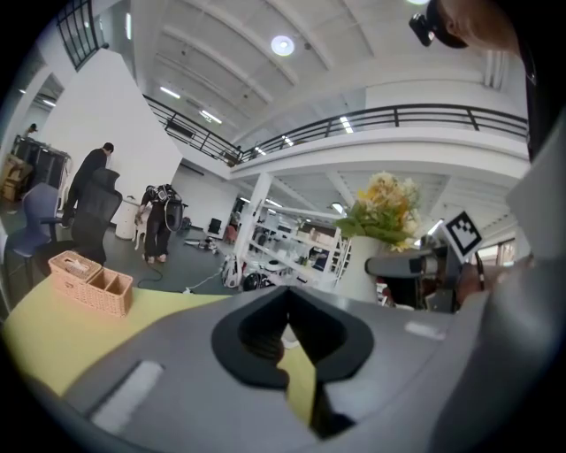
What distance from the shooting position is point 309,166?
85.22 inches

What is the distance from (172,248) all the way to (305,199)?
4.289 meters

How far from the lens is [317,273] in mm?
1897

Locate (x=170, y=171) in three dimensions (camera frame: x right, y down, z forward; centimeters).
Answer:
(-243.0, -110.2, 223.3)

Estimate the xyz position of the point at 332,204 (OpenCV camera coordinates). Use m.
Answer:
(1.276, -0.488, 3.461)

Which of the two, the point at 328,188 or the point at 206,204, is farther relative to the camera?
the point at 206,204

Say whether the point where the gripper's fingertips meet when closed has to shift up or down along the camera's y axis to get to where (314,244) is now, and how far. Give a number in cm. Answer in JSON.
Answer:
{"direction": "down", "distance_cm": 24.4}

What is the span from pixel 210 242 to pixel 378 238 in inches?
169.45

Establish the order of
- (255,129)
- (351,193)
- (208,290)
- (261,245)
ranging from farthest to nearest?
(255,129) > (351,193) > (261,245) > (208,290)

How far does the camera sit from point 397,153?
4.132 feet

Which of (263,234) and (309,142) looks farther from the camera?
(263,234)

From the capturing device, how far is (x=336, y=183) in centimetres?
258.6

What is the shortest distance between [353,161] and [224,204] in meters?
5.175

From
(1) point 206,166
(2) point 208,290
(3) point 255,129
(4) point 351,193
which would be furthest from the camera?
(3) point 255,129

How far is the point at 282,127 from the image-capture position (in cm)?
534.7

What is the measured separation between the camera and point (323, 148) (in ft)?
6.463

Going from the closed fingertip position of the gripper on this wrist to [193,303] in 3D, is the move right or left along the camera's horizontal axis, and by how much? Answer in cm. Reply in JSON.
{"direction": "left", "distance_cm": 42.1}

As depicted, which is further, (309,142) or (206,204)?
(206,204)

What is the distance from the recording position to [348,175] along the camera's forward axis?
251.0 centimetres

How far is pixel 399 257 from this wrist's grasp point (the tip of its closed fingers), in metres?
0.158

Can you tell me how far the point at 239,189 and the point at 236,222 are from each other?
1486 mm

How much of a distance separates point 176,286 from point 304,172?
9.098 feet

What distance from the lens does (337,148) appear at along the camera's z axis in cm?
185.2

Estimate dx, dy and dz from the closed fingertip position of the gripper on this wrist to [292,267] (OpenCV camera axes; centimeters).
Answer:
(10.5, 60.1, 178.4)

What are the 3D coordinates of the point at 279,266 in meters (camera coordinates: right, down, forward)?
(-0.096, 0.769, 2.276)

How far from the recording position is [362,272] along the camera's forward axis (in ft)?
0.620

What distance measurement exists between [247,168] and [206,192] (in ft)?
7.638
